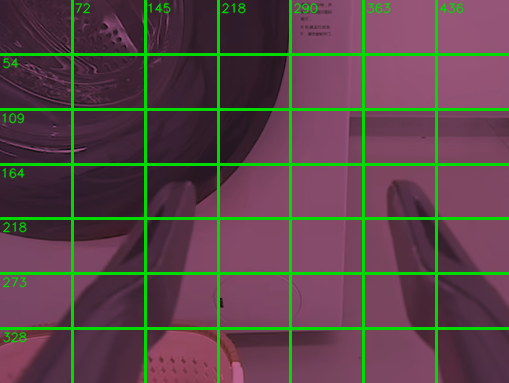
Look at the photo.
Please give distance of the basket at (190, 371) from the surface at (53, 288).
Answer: 8.2 in
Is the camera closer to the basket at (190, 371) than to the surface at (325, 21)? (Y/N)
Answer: N
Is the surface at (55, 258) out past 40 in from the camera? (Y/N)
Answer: N
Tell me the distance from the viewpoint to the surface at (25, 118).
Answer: The depth is 20.5 in.
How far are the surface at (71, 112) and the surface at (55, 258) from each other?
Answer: ~7.3 in
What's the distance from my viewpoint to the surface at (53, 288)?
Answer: Around 24.8 in.
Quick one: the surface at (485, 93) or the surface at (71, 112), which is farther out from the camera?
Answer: the surface at (485, 93)
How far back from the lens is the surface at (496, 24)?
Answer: Maybe 37.7 in.
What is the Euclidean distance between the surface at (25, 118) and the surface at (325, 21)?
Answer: approx 12.4 in
